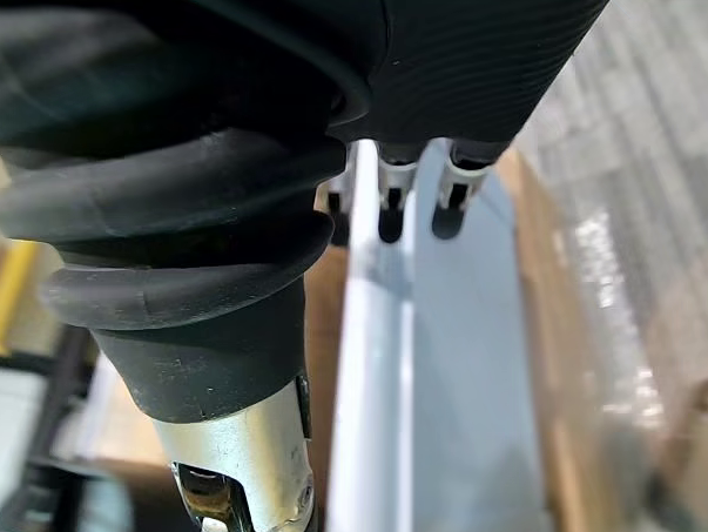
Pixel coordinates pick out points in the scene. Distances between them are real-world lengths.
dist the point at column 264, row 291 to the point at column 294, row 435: 5cm
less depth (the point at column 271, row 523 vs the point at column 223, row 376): the point at column 223, row 376
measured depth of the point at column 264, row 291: 6cm
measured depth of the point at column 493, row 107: 8cm
